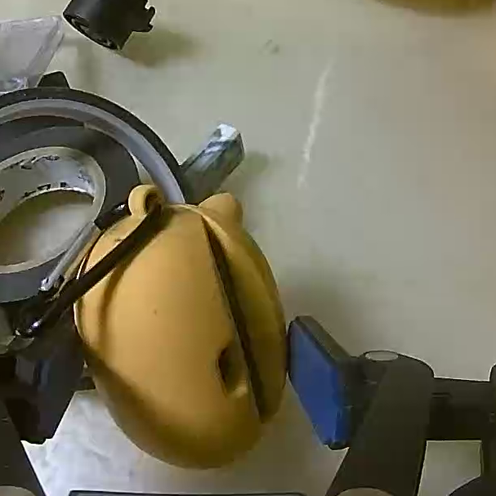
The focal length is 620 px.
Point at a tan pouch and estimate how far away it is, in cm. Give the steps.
Pixel: (187, 333)
Edge pixels: (85, 354), (280, 297)
Span in pixels = sqrt((280 - 85)^2 + (354 - 297)^2) = 203 px
Physical span ≈ 4.5 cm
Depth = focal length * physical span / span in pixels = 620 * 4.5 / 203 = 13.7 cm
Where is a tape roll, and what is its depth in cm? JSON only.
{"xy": [32, 211], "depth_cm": 21.5}
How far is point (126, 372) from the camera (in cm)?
12.9
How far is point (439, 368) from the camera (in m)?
0.181
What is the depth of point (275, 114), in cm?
24.2
